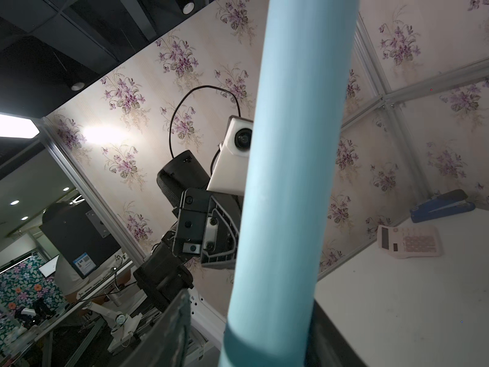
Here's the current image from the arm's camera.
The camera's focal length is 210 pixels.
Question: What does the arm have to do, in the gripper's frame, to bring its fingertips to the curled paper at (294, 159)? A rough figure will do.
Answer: 0.02 m to the right, then 0.07 m up, then 0.00 m back

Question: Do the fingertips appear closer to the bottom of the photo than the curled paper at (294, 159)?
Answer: yes

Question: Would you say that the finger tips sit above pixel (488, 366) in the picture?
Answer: yes

